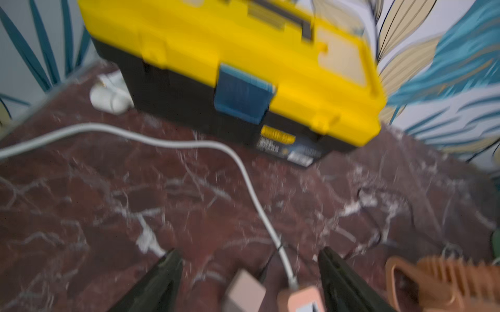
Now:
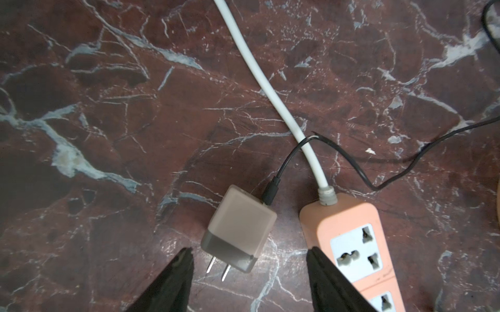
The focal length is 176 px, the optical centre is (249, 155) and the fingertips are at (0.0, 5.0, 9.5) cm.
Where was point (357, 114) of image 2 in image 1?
[306, 235]
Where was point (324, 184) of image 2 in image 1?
[291, 274]
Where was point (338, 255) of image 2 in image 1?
out of view
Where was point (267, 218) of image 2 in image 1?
[261, 293]
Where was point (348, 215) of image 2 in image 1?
[304, 294]
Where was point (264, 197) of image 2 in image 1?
[259, 279]
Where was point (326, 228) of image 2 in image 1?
[292, 302]
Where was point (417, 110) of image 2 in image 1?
[336, 236]
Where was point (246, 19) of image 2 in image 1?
[254, 179]
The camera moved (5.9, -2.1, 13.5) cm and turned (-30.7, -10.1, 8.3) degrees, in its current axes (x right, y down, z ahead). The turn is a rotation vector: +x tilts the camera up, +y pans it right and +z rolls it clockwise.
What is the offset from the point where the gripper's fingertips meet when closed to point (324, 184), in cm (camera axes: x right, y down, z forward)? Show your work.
In image 1: (291, 274)
Lens distortion: small, but non-square pixels can throw off triangulation
Estimated depth: about 14.1 cm
Right of the camera: about 6.1 cm
Down from the camera: about 2.2 cm
Offset = (right, down, depth) - fingertips = (6.1, 2.2, 14.1) - (0.0, 5.0, 9.5) = (6.1, -2.8, 4.6) cm
Is that point where the fingertips would close? no
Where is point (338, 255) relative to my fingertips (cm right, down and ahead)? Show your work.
In image 1: out of view, so can't triangulate
Estimated depth: about 12.4 cm
Right of the camera: about 6.4 cm
Down from the camera: about 6.6 cm
Offset = (right, down, depth) - fingertips = (6.4, 6.6, 12.4) - (0.0, 5.0, 9.5) = (6.4, 1.6, 2.9) cm
Is that point where the fingertips would close? no
